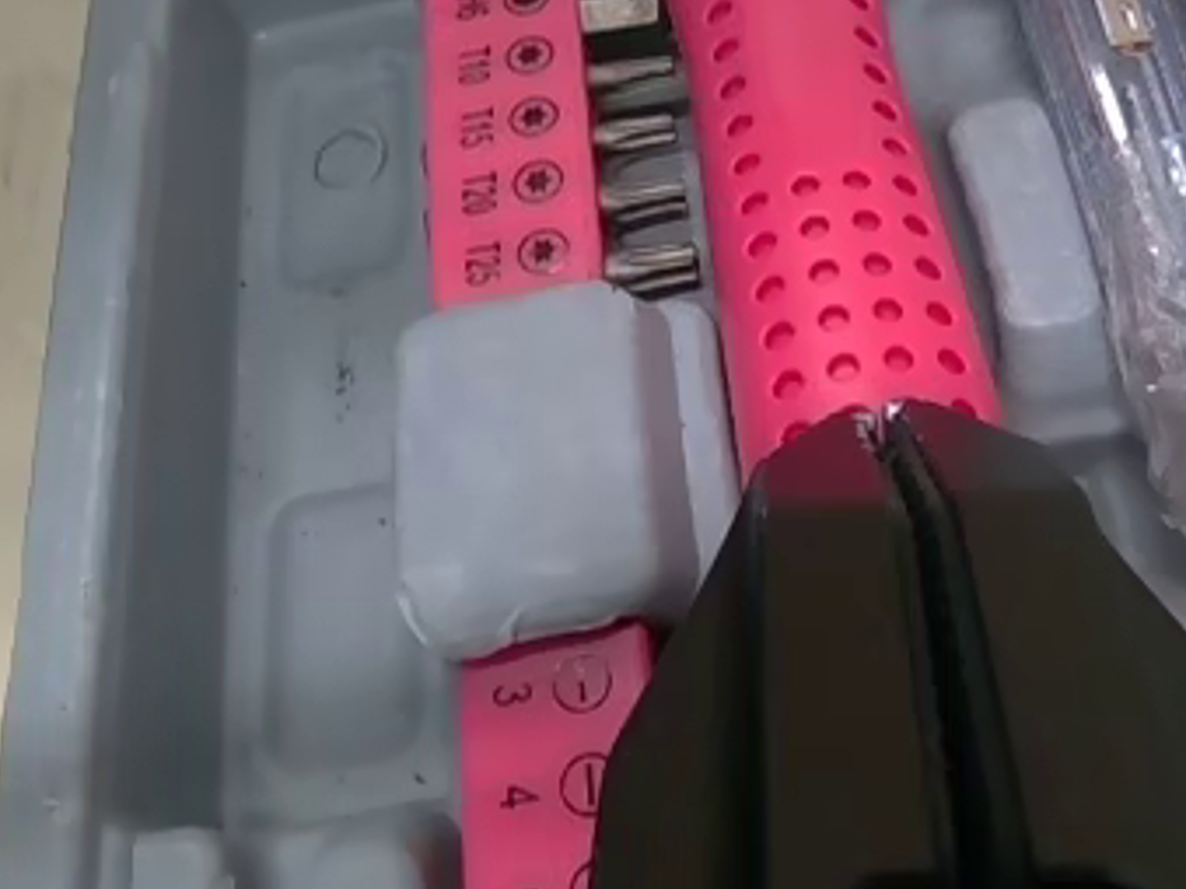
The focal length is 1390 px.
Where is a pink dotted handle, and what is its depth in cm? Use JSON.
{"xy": [848, 313], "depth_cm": 11.3}
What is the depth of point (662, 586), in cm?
10.8
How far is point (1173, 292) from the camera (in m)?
0.117
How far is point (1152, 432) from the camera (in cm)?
11.3
